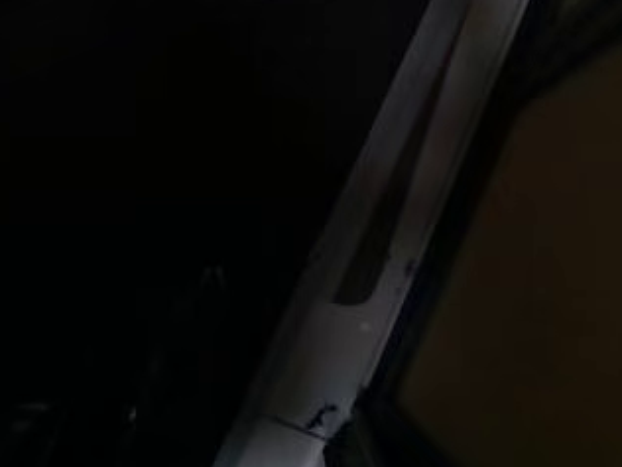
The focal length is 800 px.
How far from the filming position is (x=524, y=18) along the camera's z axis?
2.447ft

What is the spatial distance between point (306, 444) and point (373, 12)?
1.295 ft

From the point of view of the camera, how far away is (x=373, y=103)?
0.738 meters

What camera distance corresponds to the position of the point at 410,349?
67.3cm

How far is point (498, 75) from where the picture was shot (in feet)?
2.432

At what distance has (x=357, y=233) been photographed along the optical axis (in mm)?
728

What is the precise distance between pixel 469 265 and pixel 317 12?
0.283 m

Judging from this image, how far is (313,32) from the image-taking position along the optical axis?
0.737 metres

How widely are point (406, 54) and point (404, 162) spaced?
0.104 metres

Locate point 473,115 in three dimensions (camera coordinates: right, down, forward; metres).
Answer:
(0.155, -0.112, 0.744)

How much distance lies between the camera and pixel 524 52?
0.723 meters

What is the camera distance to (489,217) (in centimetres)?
62.4

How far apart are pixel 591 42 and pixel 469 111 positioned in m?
0.211

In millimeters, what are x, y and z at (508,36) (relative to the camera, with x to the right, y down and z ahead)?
(192, -191, 751)

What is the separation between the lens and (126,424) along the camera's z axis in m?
0.080

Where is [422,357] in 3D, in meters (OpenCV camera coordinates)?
(0.091, 0.099, 0.644)

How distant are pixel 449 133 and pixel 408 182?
0.062 m
